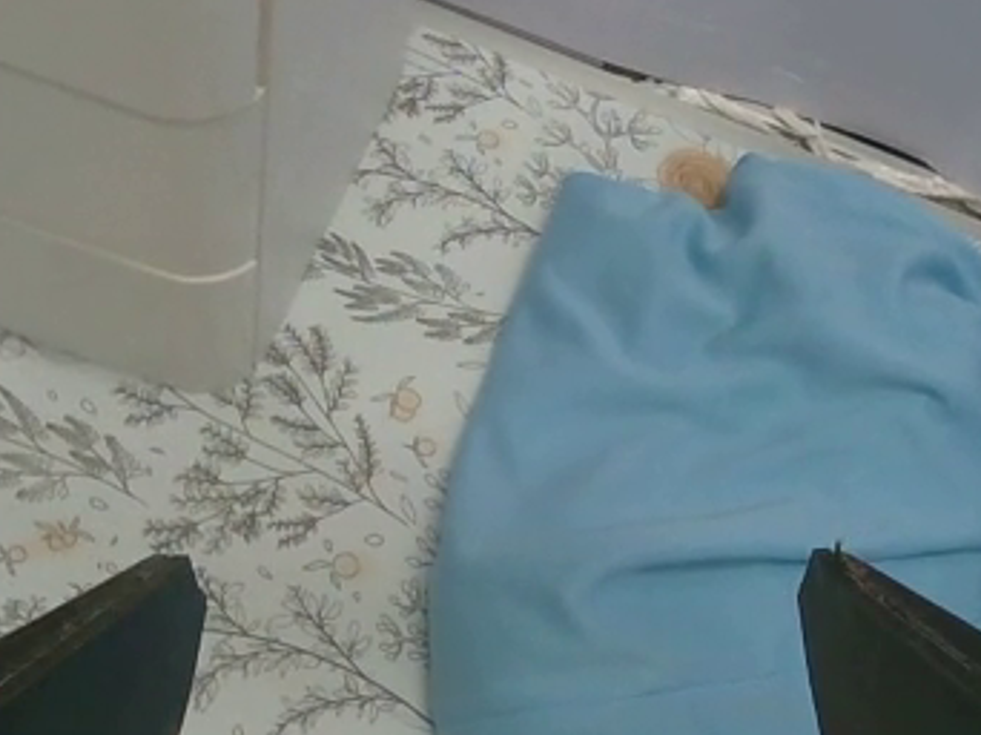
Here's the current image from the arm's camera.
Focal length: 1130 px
1. Is the blue cloth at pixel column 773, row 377 within a radius of 140 millimeters around the gripper fingertips?
A. No B. Yes
A.
